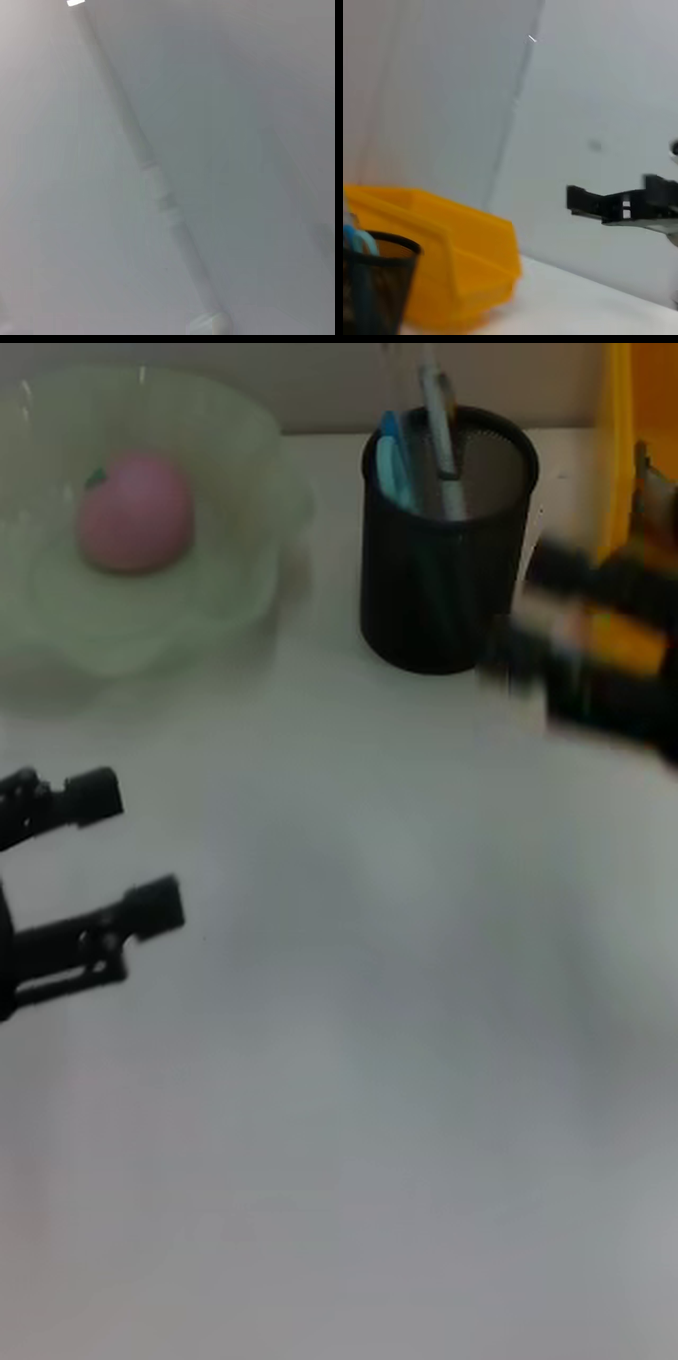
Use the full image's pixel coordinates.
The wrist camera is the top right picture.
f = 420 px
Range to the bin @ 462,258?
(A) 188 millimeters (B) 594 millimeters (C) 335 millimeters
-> B
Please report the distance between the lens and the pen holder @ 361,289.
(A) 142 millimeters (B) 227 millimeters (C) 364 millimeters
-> C
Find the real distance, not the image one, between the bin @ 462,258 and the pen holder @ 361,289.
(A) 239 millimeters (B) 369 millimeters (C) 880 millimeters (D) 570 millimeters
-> A
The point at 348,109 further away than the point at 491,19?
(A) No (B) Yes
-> A
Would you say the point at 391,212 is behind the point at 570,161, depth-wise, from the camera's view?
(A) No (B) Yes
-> A
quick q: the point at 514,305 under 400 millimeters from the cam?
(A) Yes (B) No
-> B
